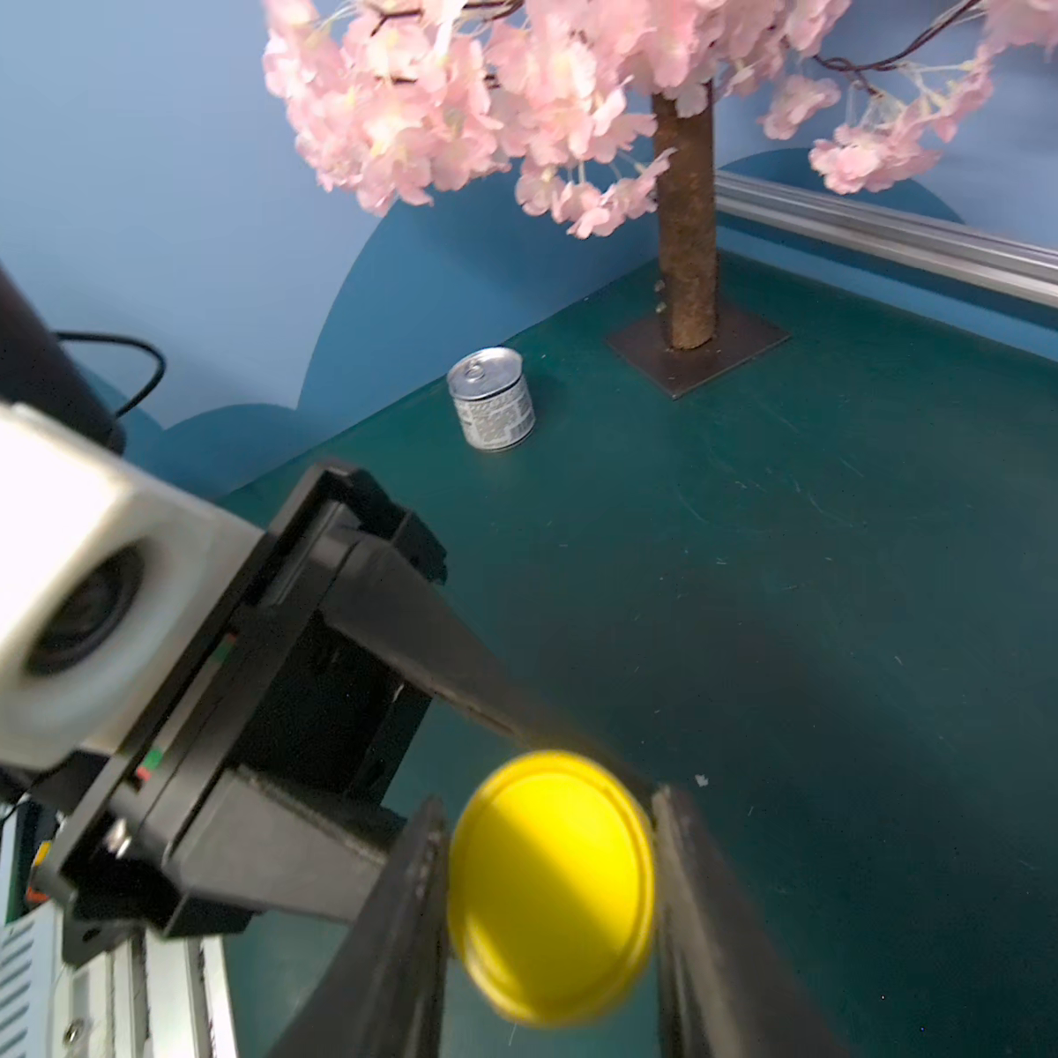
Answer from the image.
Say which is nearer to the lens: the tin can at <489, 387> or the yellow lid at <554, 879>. the yellow lid
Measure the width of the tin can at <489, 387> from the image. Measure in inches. 2.7 in
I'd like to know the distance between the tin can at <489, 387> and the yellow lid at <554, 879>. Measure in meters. 0.492 m
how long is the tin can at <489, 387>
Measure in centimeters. 9.7 cm
